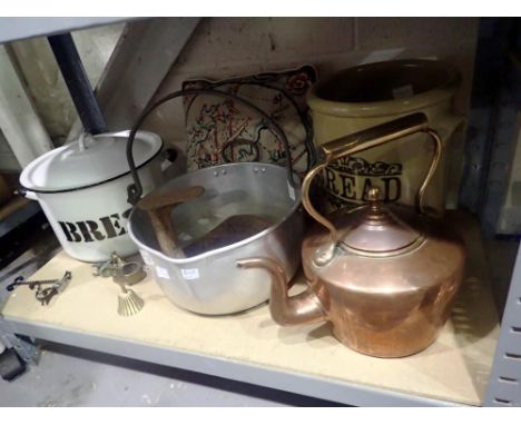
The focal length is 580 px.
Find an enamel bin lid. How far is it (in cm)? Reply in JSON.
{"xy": [88, 161], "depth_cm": 101.5}
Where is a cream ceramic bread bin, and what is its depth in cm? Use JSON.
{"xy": [377, 108], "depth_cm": 80.5}
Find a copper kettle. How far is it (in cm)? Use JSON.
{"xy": [373, 263], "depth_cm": 74.4}
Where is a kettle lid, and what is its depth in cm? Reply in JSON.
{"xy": [379, 230], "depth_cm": 75.9}
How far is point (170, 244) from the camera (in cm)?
91.6
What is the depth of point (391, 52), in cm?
100.5
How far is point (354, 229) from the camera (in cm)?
77.2
